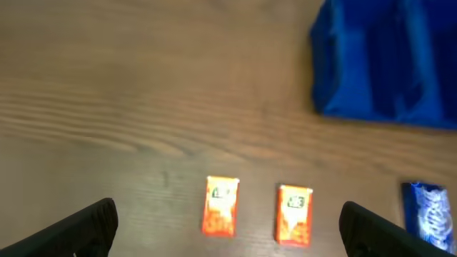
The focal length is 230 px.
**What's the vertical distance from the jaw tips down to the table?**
The drop is 0.182 m.

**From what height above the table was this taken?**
It's 0.284 m up.

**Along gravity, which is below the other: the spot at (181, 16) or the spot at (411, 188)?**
The spot at (181, 16) is lower.

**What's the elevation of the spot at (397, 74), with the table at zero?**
It's 0.052 m up.

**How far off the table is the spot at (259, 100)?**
It's 0.000 m up.

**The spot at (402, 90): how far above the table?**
It's 0.054 m up.

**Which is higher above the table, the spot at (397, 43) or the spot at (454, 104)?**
The spot at (397, 43) is higher.

